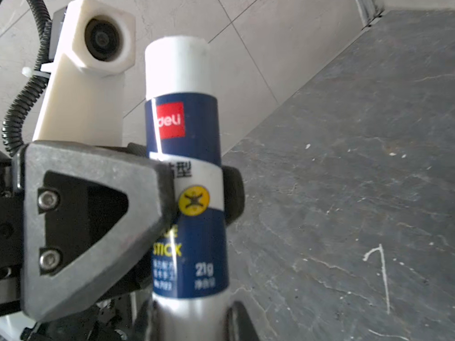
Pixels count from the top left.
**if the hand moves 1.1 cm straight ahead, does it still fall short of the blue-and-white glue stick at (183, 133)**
Yes

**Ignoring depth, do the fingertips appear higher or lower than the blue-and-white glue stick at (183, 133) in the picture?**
Lower

